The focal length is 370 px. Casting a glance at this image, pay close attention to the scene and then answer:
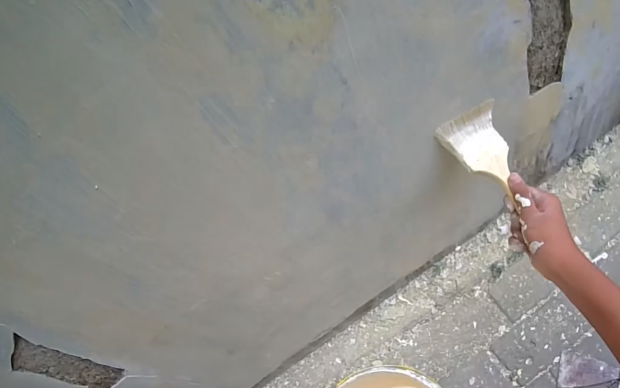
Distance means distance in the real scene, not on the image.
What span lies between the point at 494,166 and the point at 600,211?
38.3cm

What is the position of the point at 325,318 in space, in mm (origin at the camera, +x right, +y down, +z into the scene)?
(21, 211, 616)

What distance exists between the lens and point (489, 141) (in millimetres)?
424

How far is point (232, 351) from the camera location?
0.527m

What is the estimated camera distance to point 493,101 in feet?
1.378

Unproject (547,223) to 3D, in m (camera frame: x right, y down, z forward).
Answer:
(0.269, 0.028, 0.363)

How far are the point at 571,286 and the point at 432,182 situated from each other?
0.233 m

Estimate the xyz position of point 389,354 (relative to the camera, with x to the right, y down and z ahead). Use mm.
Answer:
(137, 292, 626)

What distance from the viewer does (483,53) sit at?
362 millimetres

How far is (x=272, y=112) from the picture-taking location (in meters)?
0.317

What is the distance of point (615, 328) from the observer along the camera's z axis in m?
0.264

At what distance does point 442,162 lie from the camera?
0.467m

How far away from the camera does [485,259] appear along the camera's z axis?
638 millimetres

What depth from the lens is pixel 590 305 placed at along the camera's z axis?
0.974 feet
